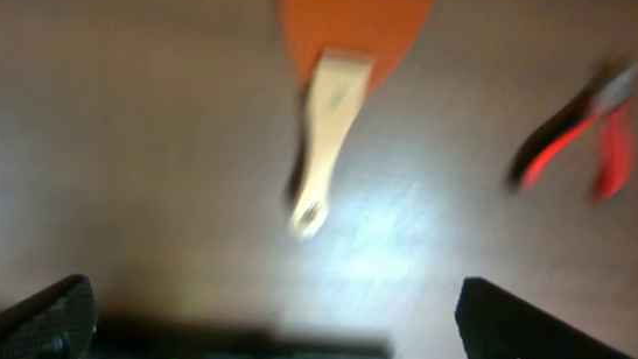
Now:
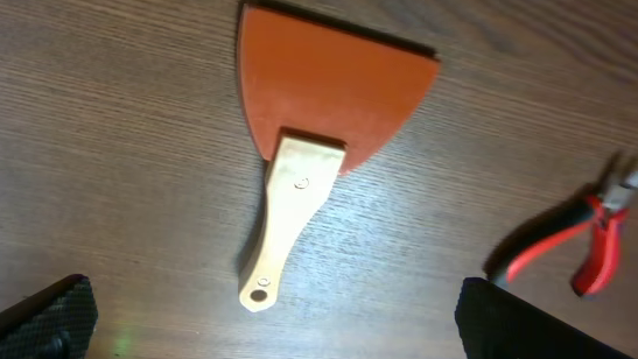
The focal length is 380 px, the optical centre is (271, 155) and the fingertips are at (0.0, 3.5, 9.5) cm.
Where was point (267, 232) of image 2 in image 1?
[311, 154]
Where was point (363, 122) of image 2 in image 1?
[381, 43]
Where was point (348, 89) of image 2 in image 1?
[366, 16]
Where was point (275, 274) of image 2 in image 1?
[323, 190]
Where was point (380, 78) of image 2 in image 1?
[390, 4]
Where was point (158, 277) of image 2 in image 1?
[215, 215]
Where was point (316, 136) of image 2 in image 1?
[346, 58]
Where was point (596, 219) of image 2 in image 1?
[598, 118]
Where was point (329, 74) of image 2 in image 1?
[350, 5]
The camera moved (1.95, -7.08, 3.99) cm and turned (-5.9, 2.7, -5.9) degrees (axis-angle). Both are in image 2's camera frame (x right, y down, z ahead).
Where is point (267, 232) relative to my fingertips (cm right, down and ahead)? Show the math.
In image 1: (311, 154)
Lens distortion: small
Without the rotation = (311, 154) rotated by (5.9, -2.7, 5.9) degrees = (295, 118)
Parallax in y = 118 - 232 = -114 px
Pixels from centre = 118 - 155 = -37 px
Depth = (focal length × move down - pixels from centre × move ahead) / parallax = (380 × (-7.08) - (-37) × 3.99) / (-114) = (-2690.4 - (-147.63)) / (-114) = -2542.77 / (-114) = 22.3 cm
Right of the camera = (x - centre x) × depth / focal length = (267 - 271) × 22.3 / 380 = -0.2 cm
Down from the camera = (y - centre y) × depth / focal length = (232 - 155) × 22.3 / 380 = 4.5 cm
Offset = (right, down, depth) - fingertips = (-0.2, 4.5, 22.3) - (0.0, 3.5, 9.5) = (-0.2, 1.0, 12.8) cm
Is that point where the fingertips would close? no
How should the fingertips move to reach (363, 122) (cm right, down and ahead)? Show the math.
In image 1: (381, 43)
Lens distortion: small
Without the rotation = (381, 43) rotated by (5.9, -2.7, 5.9) degrees = (378, 12)
Parallax in y = 12 - 122 = -110 px
Pixels from centre = 12 - 155 = -143 px
Depth = (focal length × move down - pixels from centre × move ahead) / parallax = (380 × (-7.08) - (-143) × 3.99) / (-110) = (-2690.4 - (-570.57)) / (-110) = -2119.83 / (-110) = 19.3 cm
Right of the camera = (x - centre x) × depth / focal length = (363 - 271) × 19.3 / 380 = 4.7 cm
Down from the camera = (y - centre y) × depth / focal length = (122 - 155) × 19.3 / 380 = -1.7 cm
Offset = (right, down, depth) - fingertips = (4.7, -1.7, 19.3) - (0.0, 3.5, 9.5) = (4.7, -5.2, 9.8) cm
Is that point where the fingertips would close? no
